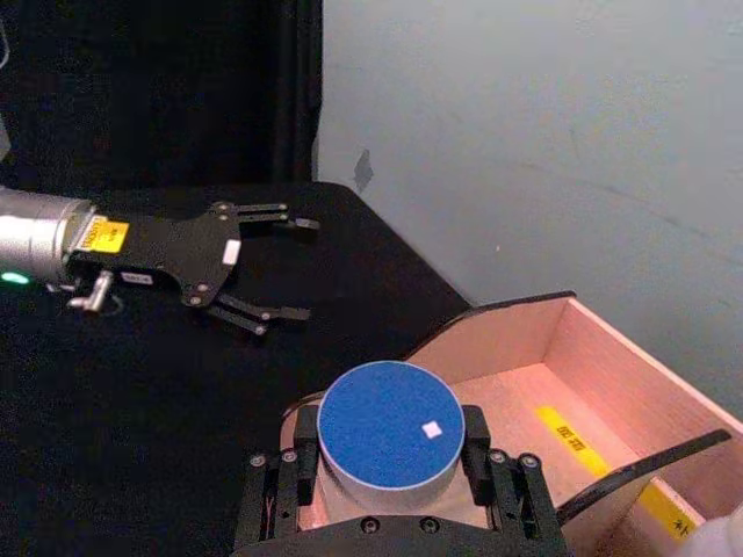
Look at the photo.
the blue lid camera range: 0.14 m.
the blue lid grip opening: 0.05 m.
